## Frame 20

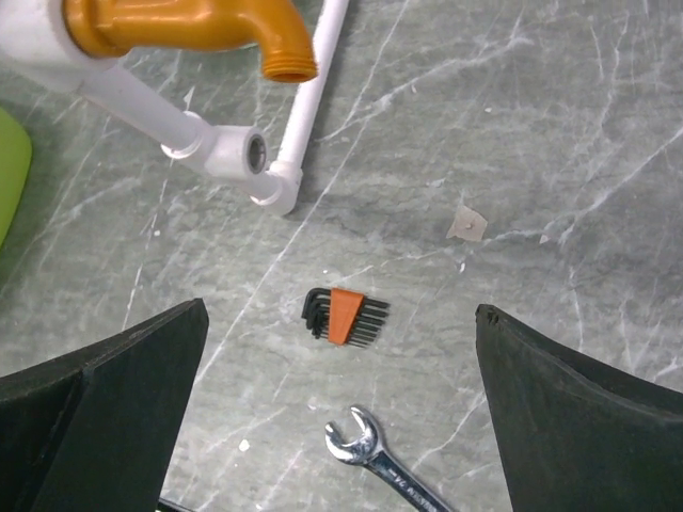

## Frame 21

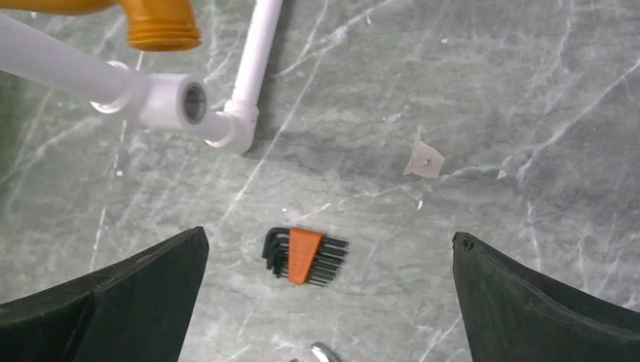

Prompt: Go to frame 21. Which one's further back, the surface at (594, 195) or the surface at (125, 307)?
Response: surface at (594, 195)

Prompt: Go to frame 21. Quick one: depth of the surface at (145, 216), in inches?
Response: 18.2

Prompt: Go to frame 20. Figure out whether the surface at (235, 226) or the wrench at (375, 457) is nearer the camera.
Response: wrench at (375, 457)

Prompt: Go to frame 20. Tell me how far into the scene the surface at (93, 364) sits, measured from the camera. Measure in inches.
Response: 3.6

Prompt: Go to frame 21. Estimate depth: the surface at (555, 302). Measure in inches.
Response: 3.2

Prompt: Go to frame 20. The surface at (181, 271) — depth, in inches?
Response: 19.6

